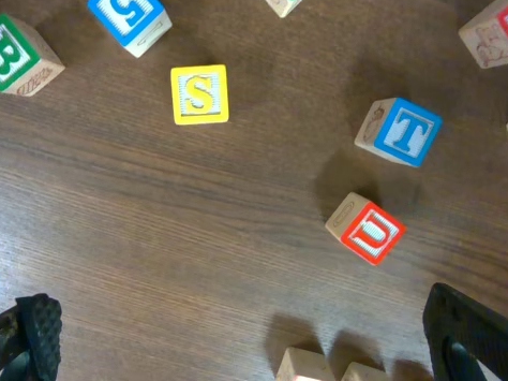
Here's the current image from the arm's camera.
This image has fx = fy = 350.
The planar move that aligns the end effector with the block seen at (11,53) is 0.118 m to the left and 0.056 m up.
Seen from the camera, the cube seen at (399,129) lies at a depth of 0.195 m.
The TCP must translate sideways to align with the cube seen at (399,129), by 0.095 m to the right.
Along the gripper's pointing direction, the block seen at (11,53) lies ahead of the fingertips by 0.127 m.
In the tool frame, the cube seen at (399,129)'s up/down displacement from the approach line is 0.016 m up.
